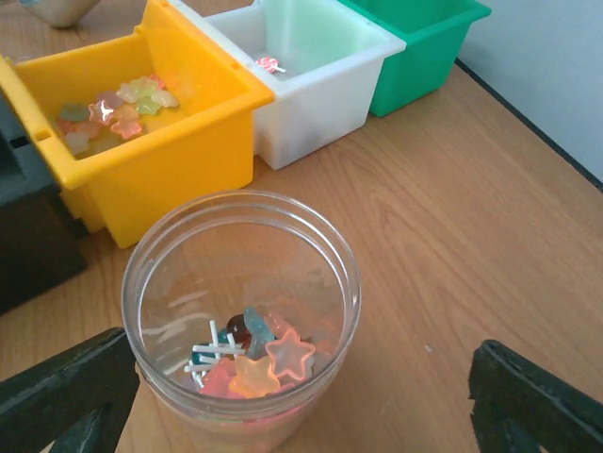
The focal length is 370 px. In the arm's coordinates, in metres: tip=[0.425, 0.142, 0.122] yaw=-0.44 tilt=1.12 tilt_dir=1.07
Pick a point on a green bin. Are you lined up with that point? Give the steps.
Green bin: at (413, 16)
Spot straight below the gripper: (276, 431)
Gap right in the image ≈ 0.112 m
Gap up in the image ≈ 0.363 m
Image right, in the arm's axes = (cos(yaw), sin(yaw)) = (cos(-0.44), sin(-0.44)) = (0.905, -0.426)
Image up, in the arm's axes = (-sin(yaw), cos(yaw)) = (0.426, 0.905)
Move = gap right · image right + gap up · image up = 0.112 · (0.905, -0.426) + 0.363 · (0.426, 0.905) = (0.256, 0.281) m
Goal = tip + move = (0.425, 0.142) + (0.256, 0.281) = (0.681, 0.423) m
Distance to move = √(0.256² + 0.281²) = 0.380 m
Lined up (within 0.02 m)? 0.380 ≥ 0.02, so no
